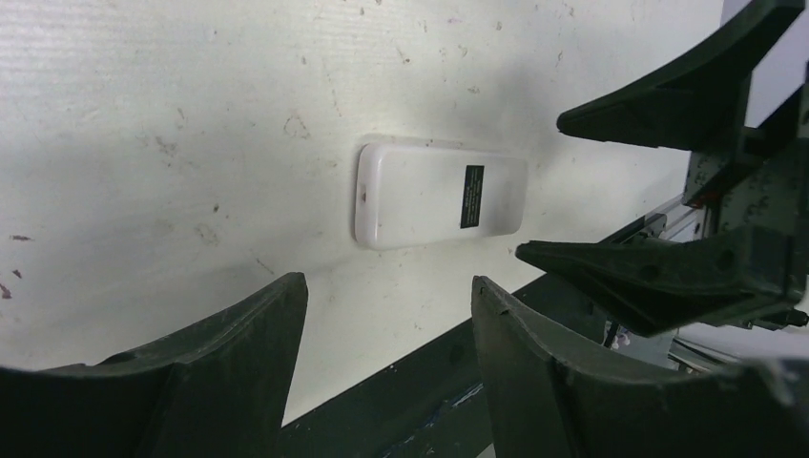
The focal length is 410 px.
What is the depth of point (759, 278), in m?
0.128
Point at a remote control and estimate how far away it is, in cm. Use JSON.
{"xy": [439, 194], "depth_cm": 22.5}
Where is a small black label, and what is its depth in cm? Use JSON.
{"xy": [471, 196], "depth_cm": 24.4}
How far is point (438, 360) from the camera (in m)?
0.284
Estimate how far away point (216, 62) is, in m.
0.155
